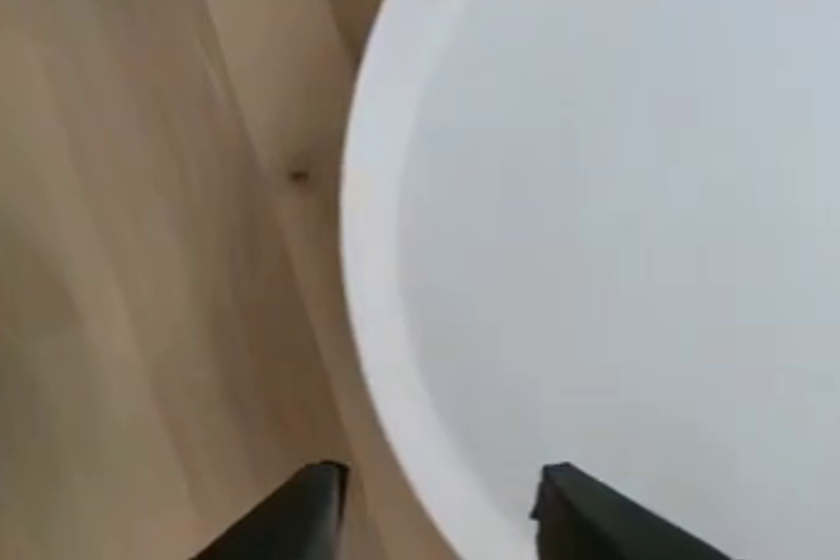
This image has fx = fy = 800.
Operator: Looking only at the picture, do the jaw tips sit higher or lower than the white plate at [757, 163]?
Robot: Lower
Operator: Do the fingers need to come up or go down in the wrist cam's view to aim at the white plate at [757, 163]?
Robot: Up
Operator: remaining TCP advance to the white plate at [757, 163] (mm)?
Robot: Approx. 163 millimeters
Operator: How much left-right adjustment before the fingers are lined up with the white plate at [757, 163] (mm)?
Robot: 109 millimeters right
